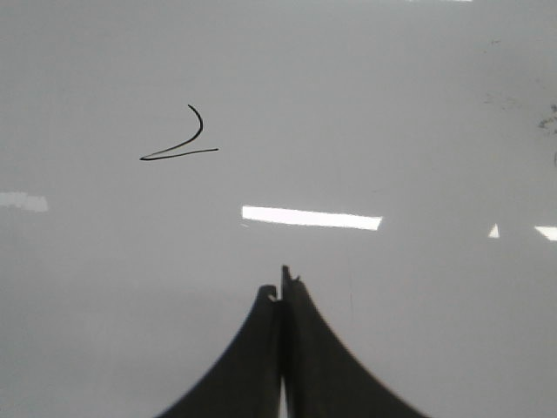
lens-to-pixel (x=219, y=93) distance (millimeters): 386
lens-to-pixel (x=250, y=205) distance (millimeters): 373
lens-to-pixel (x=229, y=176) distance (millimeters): 377
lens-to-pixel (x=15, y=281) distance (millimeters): 365
